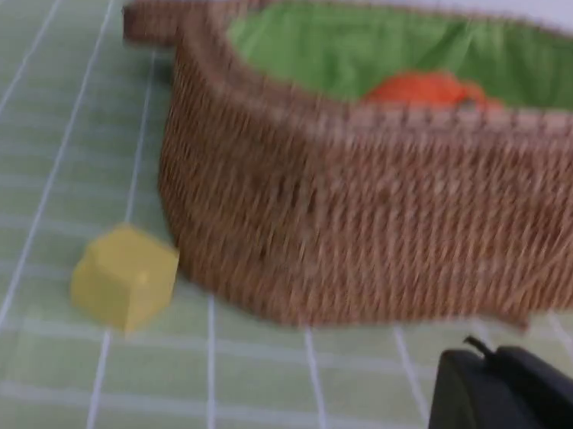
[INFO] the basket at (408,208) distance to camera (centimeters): 30.8
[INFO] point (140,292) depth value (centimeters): 29.9
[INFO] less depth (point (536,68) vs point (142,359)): point (142,359)
